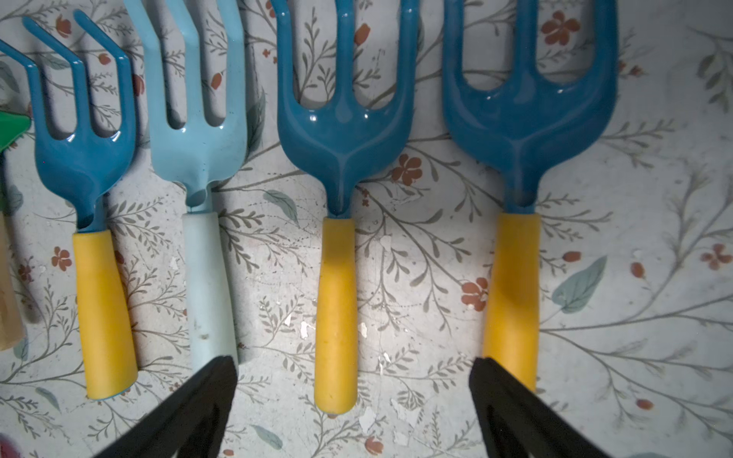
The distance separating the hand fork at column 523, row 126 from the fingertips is 0.13 m.
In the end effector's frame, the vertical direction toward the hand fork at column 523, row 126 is up.
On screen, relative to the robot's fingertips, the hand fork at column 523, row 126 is higher.
